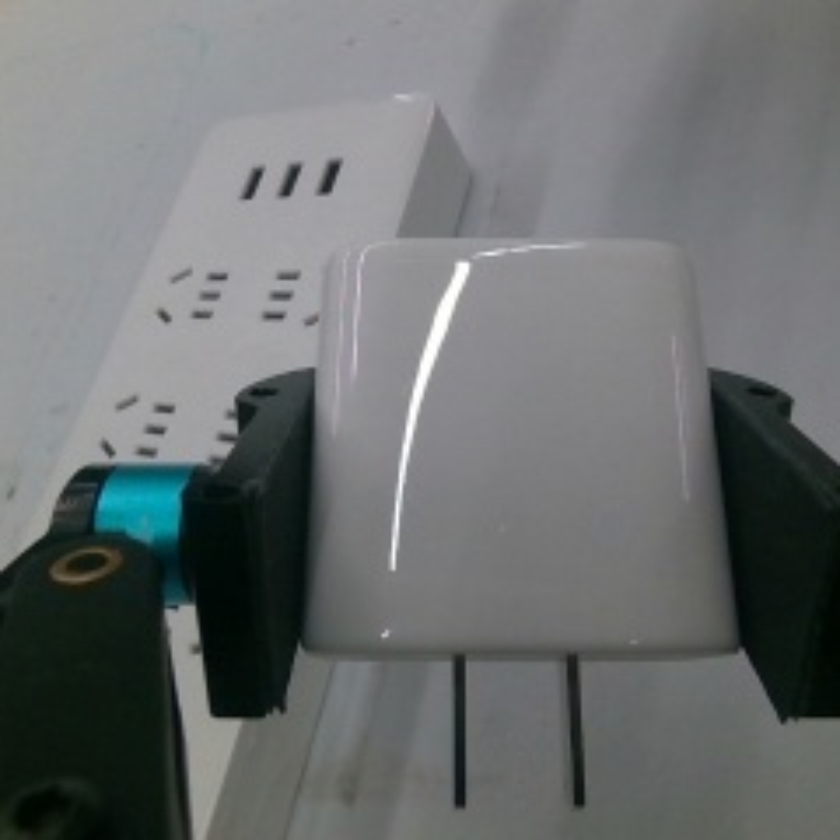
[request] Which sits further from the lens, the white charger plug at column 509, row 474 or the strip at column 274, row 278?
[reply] the strip
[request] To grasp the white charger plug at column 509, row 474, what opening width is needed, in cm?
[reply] 4 cm, roughly.
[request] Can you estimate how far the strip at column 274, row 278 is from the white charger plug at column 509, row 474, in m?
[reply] I get 0.15 m.
